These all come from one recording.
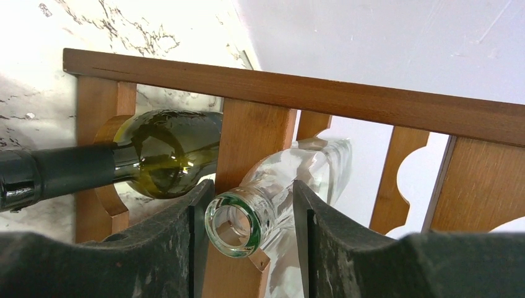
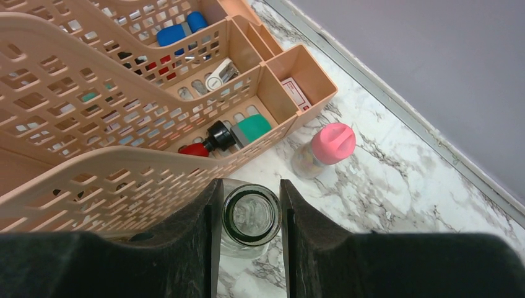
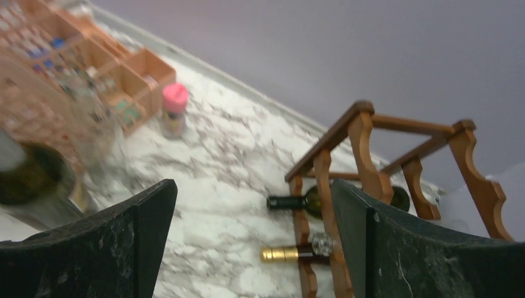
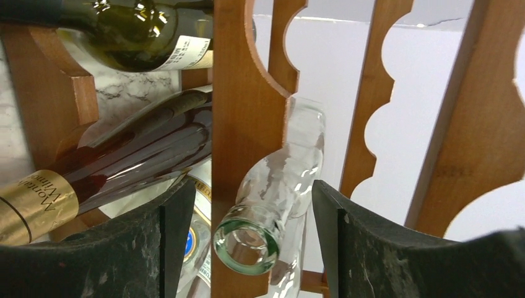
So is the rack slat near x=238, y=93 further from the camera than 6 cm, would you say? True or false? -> true
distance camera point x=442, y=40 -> 51.0 cm
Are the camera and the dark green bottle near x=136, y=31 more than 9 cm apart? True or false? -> true
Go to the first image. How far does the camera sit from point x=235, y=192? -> 12.1 cm
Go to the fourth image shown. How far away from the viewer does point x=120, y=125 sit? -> 18.5 cm
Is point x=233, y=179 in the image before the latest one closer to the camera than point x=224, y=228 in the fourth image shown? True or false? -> false
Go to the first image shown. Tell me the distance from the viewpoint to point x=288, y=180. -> 14.9 cm
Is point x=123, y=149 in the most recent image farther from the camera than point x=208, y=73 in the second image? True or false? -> false
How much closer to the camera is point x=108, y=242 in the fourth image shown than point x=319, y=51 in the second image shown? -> 40.7 cm
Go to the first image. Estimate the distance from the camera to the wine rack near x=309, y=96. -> 12.3 cm
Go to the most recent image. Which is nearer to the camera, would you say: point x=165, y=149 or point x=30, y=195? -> point x=30, y=195
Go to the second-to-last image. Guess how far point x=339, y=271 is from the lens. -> 38.5 cm
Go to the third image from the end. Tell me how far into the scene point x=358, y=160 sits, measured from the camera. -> 42.5 cm
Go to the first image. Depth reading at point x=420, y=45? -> 33.0 cm
